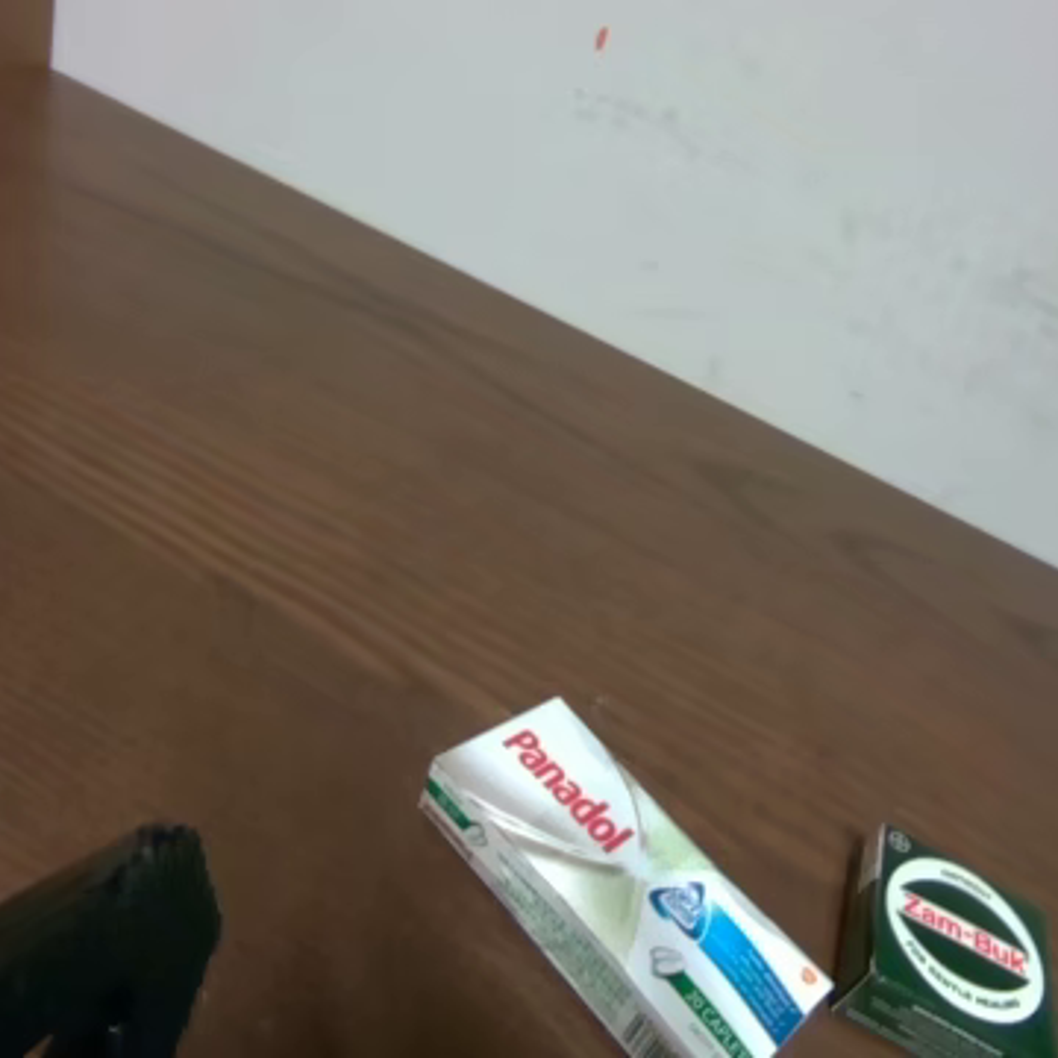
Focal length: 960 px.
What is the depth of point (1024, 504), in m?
0.588
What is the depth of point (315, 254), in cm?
57.1
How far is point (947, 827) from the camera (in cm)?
37.3
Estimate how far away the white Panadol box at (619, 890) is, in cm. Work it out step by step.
Actual size: about 4.9 cm
Edges: (550, 957), (680, 833)
Size in the image = sqrt((680 - 550)^2 + (957 - 833)^2) = 180 px
Distance = focal length * actual size / size in the image = 960 * 4.9 / 180 = 26.1 cm
